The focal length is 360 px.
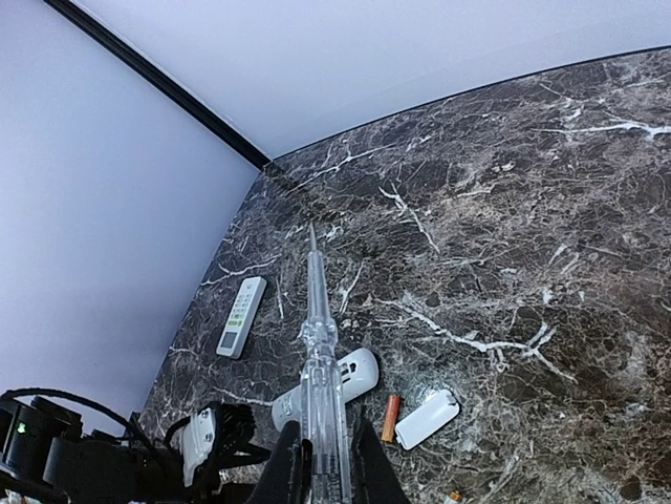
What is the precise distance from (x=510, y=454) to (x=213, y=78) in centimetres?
83.2

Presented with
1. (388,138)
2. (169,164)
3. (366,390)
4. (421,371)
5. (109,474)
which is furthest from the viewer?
(169,164)

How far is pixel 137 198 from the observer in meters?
0.741

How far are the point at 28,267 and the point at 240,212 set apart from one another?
509 mm

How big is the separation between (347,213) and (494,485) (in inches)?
15.83

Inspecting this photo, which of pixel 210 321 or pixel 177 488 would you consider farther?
pixel 210 321

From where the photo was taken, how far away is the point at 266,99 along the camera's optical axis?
72.4 cm

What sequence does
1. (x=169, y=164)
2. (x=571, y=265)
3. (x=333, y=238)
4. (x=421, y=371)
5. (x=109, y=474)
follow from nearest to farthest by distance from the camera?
(x=109, y=474) < (x=571, y=265) < (x=421, y=371) < (x=333, y=238) < (x=169, y=164)

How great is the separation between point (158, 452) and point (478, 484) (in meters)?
0.278

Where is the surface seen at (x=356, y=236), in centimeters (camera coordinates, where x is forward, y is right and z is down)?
(48.0, 4.2, -2.1)

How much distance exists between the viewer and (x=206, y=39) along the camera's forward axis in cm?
60.9

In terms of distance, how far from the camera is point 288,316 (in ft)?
1.610

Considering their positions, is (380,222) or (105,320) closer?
(380,222)

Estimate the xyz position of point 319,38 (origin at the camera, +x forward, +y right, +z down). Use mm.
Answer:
(529, -10, -358)

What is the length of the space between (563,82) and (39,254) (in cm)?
95.6

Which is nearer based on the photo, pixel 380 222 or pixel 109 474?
pixel 109 474

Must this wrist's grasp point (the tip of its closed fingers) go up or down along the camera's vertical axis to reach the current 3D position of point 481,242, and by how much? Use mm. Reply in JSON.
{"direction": "up", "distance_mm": 63}

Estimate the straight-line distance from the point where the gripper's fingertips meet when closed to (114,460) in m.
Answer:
0.208

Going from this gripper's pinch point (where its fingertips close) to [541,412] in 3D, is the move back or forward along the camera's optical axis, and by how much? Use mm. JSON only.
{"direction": "forward", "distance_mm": 121}

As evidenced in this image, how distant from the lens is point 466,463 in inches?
9.13

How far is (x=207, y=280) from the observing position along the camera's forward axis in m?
0.766

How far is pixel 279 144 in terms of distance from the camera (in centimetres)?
86.6

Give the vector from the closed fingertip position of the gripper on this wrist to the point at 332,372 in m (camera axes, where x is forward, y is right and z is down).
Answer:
(0.015, 0.002, -0.015)

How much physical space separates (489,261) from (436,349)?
96mm

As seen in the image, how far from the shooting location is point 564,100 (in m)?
0.336

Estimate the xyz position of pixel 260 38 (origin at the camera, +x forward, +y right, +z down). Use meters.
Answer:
(0.569, -0.118, -0.390)

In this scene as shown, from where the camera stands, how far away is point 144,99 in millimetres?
745
